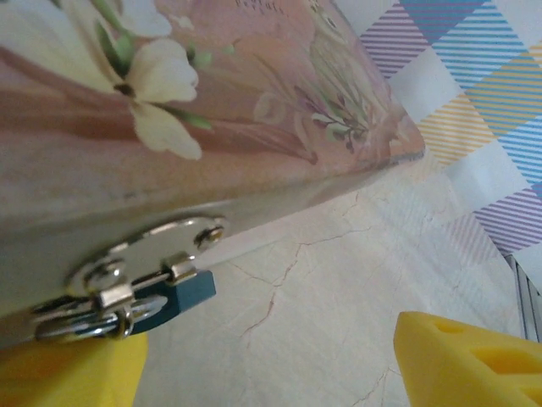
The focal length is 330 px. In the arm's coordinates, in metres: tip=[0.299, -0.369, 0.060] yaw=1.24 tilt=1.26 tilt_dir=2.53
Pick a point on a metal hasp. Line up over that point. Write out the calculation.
Metal hasp: pixel (140, 255)
Where the gripper would land: (194, 361)
Gap right in the image ≈ -0.045 m
Gap up in the image ≈ -0.002 m
Image right, in the arm's axes = (cos(yaw), sin(yaw)) = (cos(1.24), sin(1.24)) = (0.325, 0.946)
Image up, in the arm's axes = (-sin(yaw), cos(yaw)) = (-0.946, 0.325)
Move = gap right × image right + gap up × image up = -0.045 × (0.325, 0.946) + (-0.002) × (-0.946, 0.325) = (-0.013, -0.043) m
Goal = tip + move = (0.299, -0.369) + (-0.013, -0.043) = (0.286, -0.412) m
Distance to move = √((-0.013)² + (-0.043)²) = 0.045 m
Lined up already (within 0.02 m)? 0.045 ≥ 0.02, so no
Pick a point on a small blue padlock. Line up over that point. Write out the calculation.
Small blue padlock: pixel (179, 293)
Where the gripper would land: (194, 361)
Gap right in the image ≈ -0.030 m
Gap up in the image ≈ 0.000 m
Image right, in the arm's axes = (cos(yaw), sin(yaw)) = (cos(1.24), sin(1.24)) = (0.325, 0.946)
Image up, in the arm's axes = (-sin(yaw), cos(yaw)) = (-0.946, 0.325)
Move = gap right × image right + gap up × image up = -0.030 × (0.325, 0.946) + 0.000 × (-0.946, 0.325) = (-0.010, -0.028) m
Goal = tip + move = (0.299, -0.369) + (-0.010, -0.028) = (0.289, -0.397) m
Distance to move = √((-0.010)² + (-0.028)²) = 0.030 m
Lined up already (within 0.02 m)? 0.030 ≥ 0.02, so no
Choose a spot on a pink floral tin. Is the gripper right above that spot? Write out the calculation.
Pink floral tin: pixel (196, 111)
Where the gripper would land: (194, 361)
Gap right in the image ≈ -0.047 m
Gap up in the image ≈ 0.022 m
Image right, in the arm's axes = (cos(yaw), sin(yaw)) = (cos(1.24), sin(1.24)) = (0.325, 0.946)
Image up, in the arm's axes = (-sin(yaw), cos(yaw)) = (-0.946, 0.325)
Move = gap right × image right + gap up × image up = -0.047 × (0.325, 0.946) + 0.022 × (-0.946, 0.325) = (-0.036, -0.037) m
Goal = tip + move = (0.299, -0.369) + (-0.036, -0.037) = (0.263, -0.406) m
Distance to move = √((-0.036)² + (-0.037)²) = 0.052 m
Lined up (within 0.02 m)? 0.052 ≥ 0.02, so no
